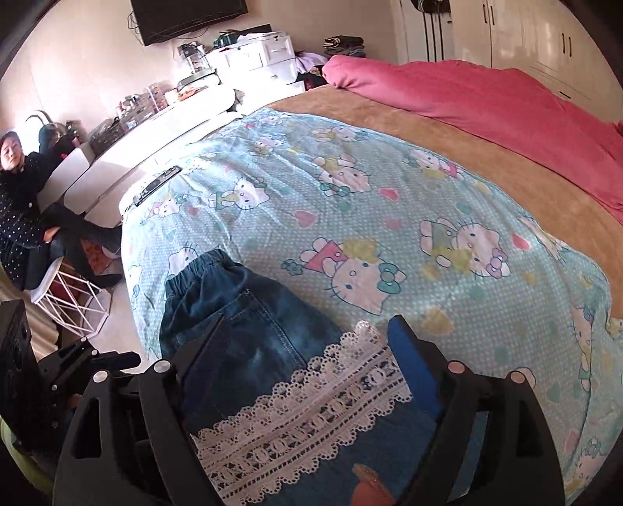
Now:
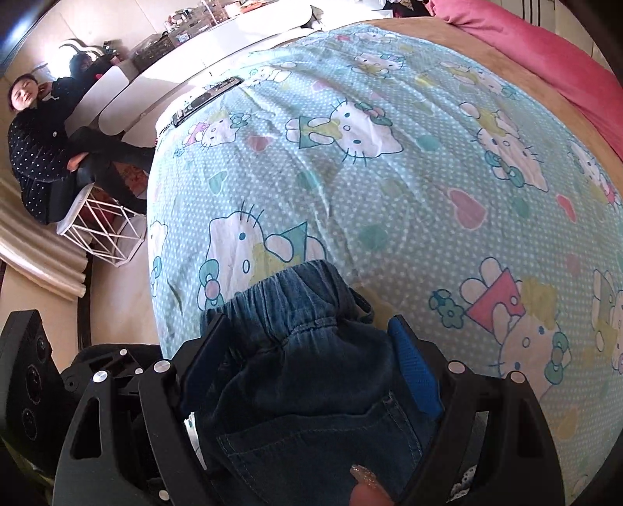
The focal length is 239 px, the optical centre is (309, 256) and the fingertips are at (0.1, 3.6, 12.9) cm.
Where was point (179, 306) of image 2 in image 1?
[152, 306]
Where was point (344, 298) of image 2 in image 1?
[226, 258]
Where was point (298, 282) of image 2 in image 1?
[207, 255]
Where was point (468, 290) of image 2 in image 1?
[304, 256]
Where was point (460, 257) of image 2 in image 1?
[299, 242]
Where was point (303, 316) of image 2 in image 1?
[208, 263]
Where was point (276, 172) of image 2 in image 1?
[203, 225]
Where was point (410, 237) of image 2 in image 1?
[270, 240]
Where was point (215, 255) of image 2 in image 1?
[173, 272]
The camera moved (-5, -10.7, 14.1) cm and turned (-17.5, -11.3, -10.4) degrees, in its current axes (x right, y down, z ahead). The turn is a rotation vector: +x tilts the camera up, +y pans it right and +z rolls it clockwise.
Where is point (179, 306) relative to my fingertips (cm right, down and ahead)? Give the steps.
Match in image 1: (152, 306)
Lens distortion: significant, but it mostly cancels in the depth
Without the rotation = (152, 306) rotated by (17.5, 11.3, 10.4) degrees = (213, 209)
Parallax in y = 209 − 306 = -97 px
Pixels from centre = 209 − 256 = -47 px
Depth = (focal length × move down − pixels from centre × move ahead) / parallax = (239 × (-10.7) − (-47) × 14.1) / (-97) = (-2557.3 − (-662.7)) / (-97) = -1894.6 / (-97) = 19.5 cm
Right of the camera ≈ -12.0 cm
Down from the camera ≈ 4.7 cm
Offset = (right, down, depth) − fingertips = (-12.0, 4.7, 19.5) − (0.1, 3.6, 12.9) = (-12.1, 1.1, 6.6) cm
Between the fingers? no
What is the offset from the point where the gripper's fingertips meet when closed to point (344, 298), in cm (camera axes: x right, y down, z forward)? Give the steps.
Match in image 1: (226, 258)
Lens distortion: small
Without the rotation = (226, 258) rotated by (17.5, 11.3, 10.4) degrees = (281, 174)
Parallax in y = 174 − 298 = -124 px
Pixels from centre = 174 − 256 = -82 px
Depth = (focal length × move down − pixels from centre × move ahead) / parallax = (239 × (-10.7) − (-82) × 14.1) / (-124) = (-2557.3 − (-1156.2)) / (-124) = -1401.1 / (-124) = 11.3 cm
Right of the camera = (x − centre x) × depth / focal length = (344 − 309) × 11.3 / 239 = 1.7 cm
Down from the camera = (y − centre y) × depth / focal length = (298 − 256) × 11.3 / 239 = 2.0 cm
Offset = (right, down, depth) − fingertips = (1.7, 2.0, 11.3) − (0.1, 3.6, 12.9) = (1.6, -1.6, -1.6) cm
Between the fingers? no
